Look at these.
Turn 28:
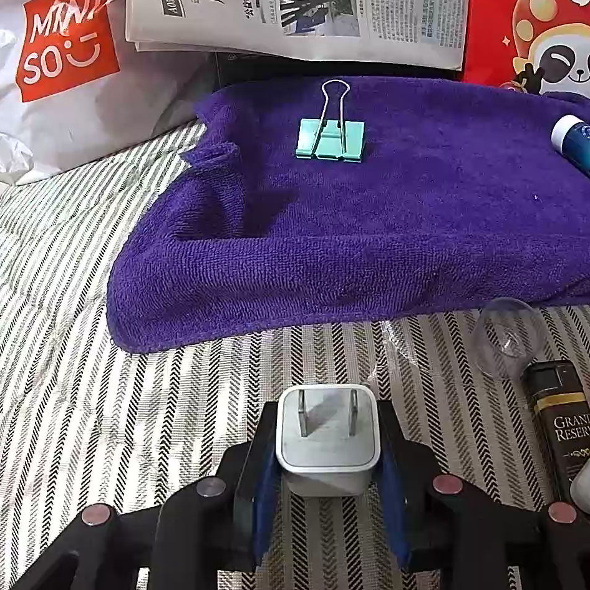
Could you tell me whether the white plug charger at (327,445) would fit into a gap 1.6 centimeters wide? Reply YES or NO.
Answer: NO
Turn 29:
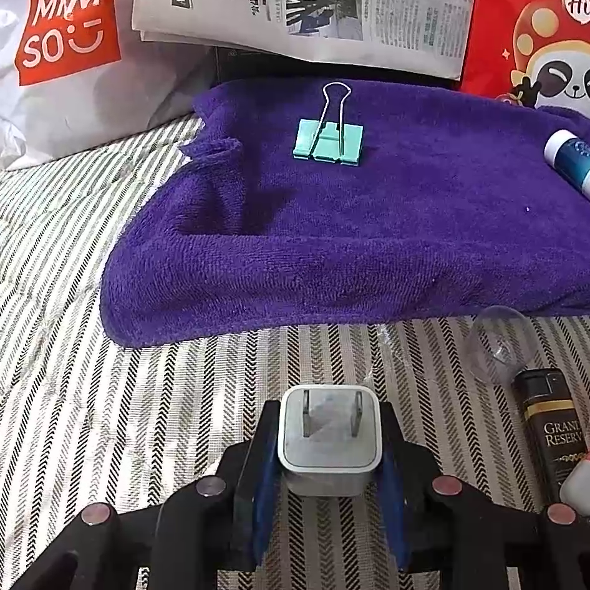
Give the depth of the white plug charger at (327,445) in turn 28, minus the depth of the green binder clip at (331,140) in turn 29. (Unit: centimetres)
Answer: -12.9
